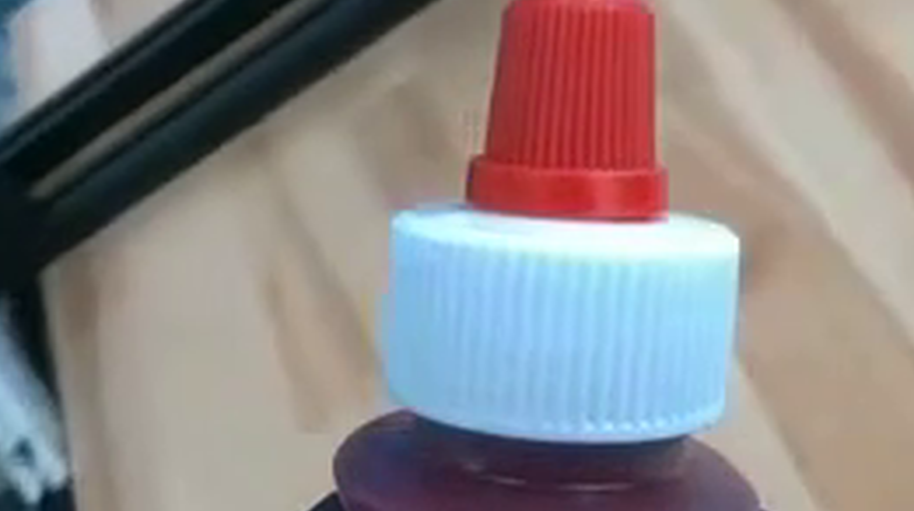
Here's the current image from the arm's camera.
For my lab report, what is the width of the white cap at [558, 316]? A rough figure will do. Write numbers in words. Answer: Fifteen millimetres
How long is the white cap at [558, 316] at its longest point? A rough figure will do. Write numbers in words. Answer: Twenty-six millimetres
